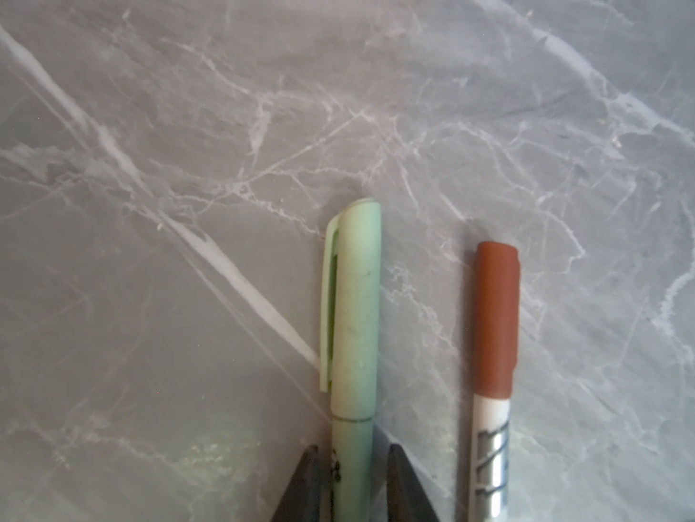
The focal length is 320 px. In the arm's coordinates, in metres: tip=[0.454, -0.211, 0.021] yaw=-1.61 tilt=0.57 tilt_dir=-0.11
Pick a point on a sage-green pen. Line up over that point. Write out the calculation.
Sage-green pen: at (350, 495)
Where the gripper would land: (356, 462)
Offset right in the image: about -0.002 m
Offset up in the image: about -0.005 m
Image right, in the arm's axes = (cos(yaw), sin(yaw)) = (cos(-1.61), sin(-1.61)) = (-0.039, -0.999)
Image up, in the arm's axes = (-sin(yaw), cos(yaw)) = (0.999, -0.039)
Move = offset right * image right + offset up * image up = -0.002 * (-0.039, -0.999) + (-0.005) * (0.999, -0.039) = (-0.005, 0.002) m
Goal = tip + move = (0.454, -0.211) + (-0.005, 0.002) = (0.449, -0.209) m
Length of the move = sqrt((-0.005)^2 + 0.002^2) = 0.005 m
Already lined up (within 0.02 m)? 0.005 < 0.02, so yes
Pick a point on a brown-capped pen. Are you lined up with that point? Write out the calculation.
Brown-capped pen: at (495, 323)
Where the gripper would land: (356, 462)
Offset right in the image: about 0.040 m
Offset up in the image: about 0.039 m
Image right, in the arm's axes = (cos(yaw), sin(yaw)) = (cos(-1.61), sin(-1.61)) = (-0.039, -0.999)
Image up, in the arm's axes = (-sin(yaw), cos(yaw)) = (0.999, -0.039)
Move = offset right * image right + offset up * image up = 0.040 * (-0.039, -0.999) + 0.039 * (0.999, -0.039) = (0.037, -0.041) m
Goal = tip + move = (0.454, -0.211) + (0.037, -0.041) = (0.491, -0.252) m
Length of the move = sqrt(0.037^2 + (-0.041)^2) = 0.055 m
Lined up (within 0.02 m)? 0.055 >= 0.02, so no
